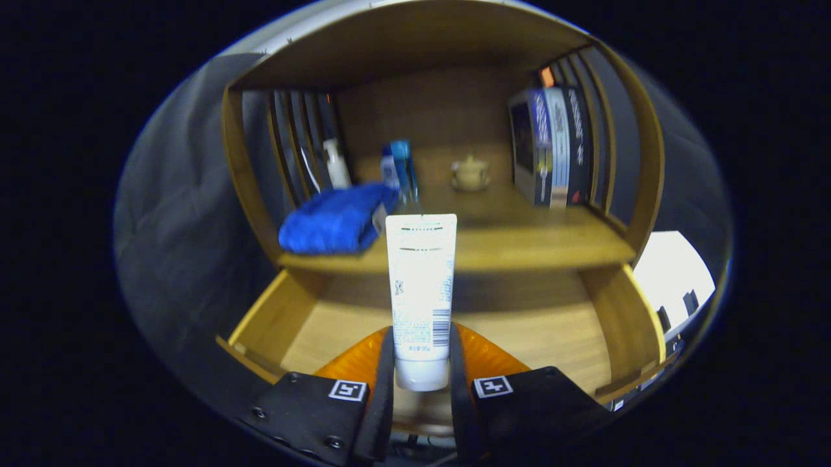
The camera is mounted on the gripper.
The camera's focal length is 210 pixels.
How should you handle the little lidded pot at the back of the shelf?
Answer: Gently, keeping it upright
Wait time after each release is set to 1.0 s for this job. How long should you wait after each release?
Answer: 1.0 s
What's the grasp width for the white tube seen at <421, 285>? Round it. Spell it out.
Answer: Three centimetres
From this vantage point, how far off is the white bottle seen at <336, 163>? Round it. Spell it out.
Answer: Forty-two centimetres
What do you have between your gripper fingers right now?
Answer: A white tube
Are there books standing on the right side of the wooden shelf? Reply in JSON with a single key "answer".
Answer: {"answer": "yes"}
